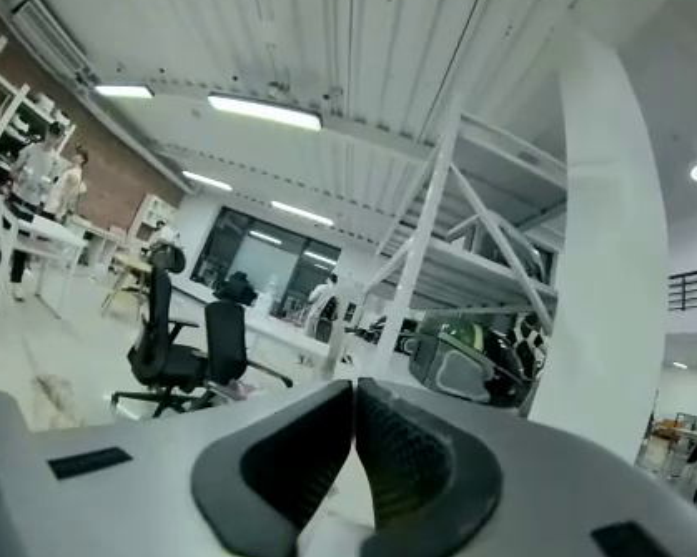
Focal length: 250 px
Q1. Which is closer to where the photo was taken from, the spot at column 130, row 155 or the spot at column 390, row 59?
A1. The spot at column 390, row 59.

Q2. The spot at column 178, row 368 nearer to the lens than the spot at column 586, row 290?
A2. No.

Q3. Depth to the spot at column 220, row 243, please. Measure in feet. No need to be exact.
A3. 16 ft.

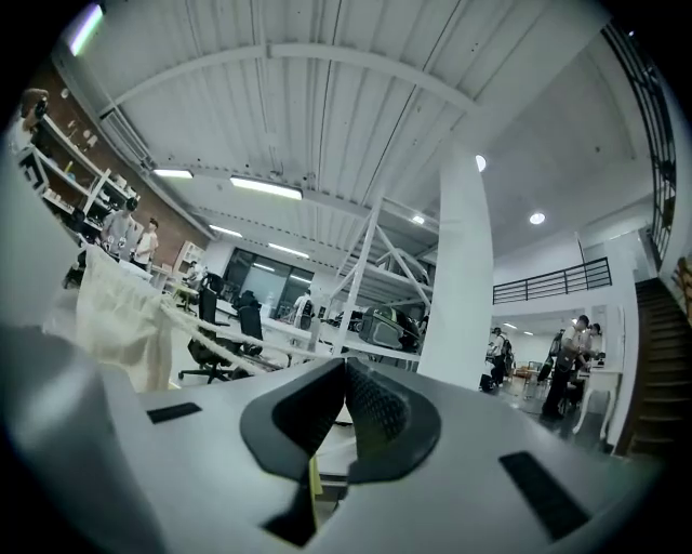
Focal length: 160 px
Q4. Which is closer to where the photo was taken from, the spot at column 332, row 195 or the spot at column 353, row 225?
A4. The spot at column 332, row 195.

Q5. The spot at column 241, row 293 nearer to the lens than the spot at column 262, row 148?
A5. No.

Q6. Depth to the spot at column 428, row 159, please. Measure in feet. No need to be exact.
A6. 5 ft.

